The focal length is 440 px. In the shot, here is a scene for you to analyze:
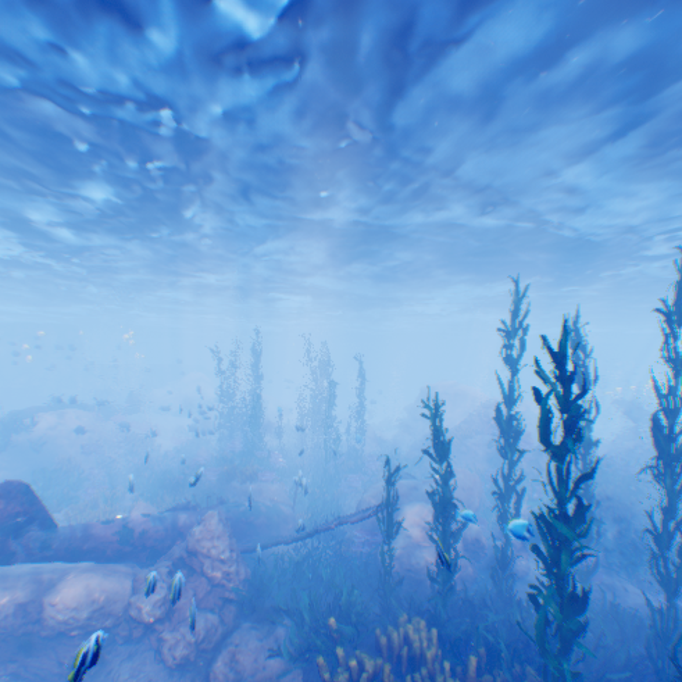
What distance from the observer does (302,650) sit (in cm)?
922

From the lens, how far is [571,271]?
29.2 meters

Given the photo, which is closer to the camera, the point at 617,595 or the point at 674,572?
the point at 674,572

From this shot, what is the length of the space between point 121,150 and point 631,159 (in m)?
15.1

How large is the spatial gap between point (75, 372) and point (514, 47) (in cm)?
5198

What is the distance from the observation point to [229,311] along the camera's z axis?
50389 millimetres

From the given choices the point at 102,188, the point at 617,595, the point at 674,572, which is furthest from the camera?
the point at 102,188

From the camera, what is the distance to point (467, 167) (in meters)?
14.6

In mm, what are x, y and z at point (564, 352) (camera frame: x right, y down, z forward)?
(2993, 179, 6144)

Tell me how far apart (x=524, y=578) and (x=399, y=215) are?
46.5 ft

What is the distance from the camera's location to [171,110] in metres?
11.4

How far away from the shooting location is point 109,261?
27010mm

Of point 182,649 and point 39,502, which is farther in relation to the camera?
point 39,502

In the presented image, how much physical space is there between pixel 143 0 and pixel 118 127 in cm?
469

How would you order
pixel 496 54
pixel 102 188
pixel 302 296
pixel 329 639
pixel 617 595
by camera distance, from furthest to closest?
pixel 302 296
pixel 102 188
pixel 617 595
pixel 496 54
pixel 329 639

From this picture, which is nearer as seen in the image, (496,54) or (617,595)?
(496,54)

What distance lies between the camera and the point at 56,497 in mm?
18499

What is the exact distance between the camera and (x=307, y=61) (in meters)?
9.75

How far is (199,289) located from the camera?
3632 centimetres

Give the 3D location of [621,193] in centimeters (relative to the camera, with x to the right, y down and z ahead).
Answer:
(986, -510, 1676)

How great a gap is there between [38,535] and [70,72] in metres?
10.7

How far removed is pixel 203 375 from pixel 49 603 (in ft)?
135

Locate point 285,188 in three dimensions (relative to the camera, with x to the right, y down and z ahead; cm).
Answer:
(-200, -530, 1615)
